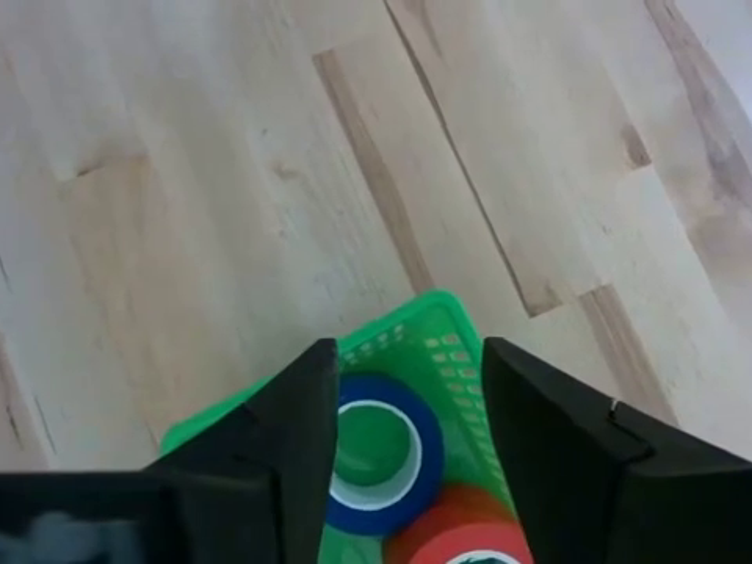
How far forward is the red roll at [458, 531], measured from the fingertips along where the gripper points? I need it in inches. 1.7 in
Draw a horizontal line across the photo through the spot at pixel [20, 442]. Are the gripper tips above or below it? above
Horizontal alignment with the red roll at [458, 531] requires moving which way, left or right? right
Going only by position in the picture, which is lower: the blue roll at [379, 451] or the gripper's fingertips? the blue roll at [379, 451]
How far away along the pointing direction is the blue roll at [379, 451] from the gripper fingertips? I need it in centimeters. 8.6 cm
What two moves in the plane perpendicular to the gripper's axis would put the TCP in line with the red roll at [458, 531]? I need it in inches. right by 0.8 in, down by 3.7 in
